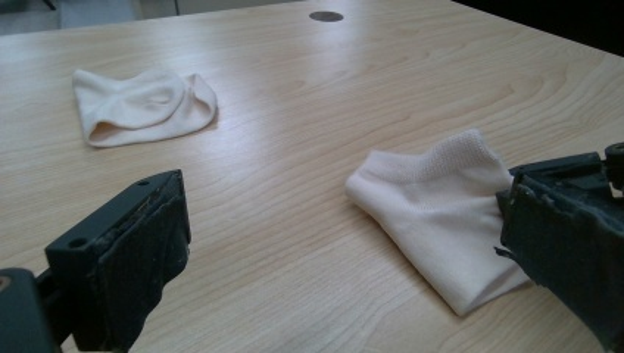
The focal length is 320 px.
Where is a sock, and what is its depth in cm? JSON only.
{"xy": [426, 193], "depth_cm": 16.7}
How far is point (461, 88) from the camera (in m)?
0.308
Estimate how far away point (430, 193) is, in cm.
16.6
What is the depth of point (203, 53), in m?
0.344
